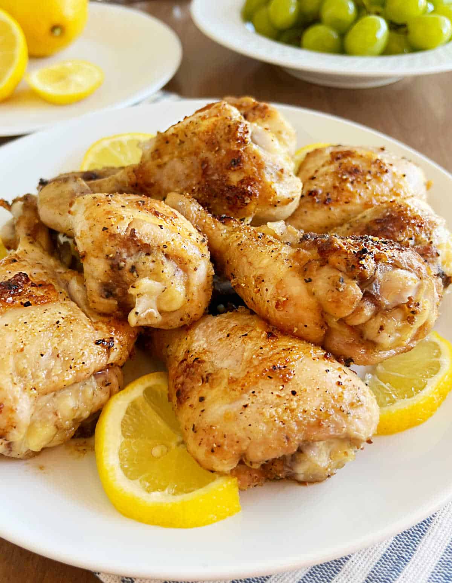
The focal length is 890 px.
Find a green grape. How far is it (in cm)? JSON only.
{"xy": [367, 37], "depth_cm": 52.8}
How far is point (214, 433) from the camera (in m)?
0.290
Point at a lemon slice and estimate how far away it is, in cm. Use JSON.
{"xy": [156, 462], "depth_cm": 30.0}
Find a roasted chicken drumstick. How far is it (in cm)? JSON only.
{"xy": [324, 284], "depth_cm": 30.9}
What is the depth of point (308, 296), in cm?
31.2
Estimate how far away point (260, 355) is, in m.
0.304
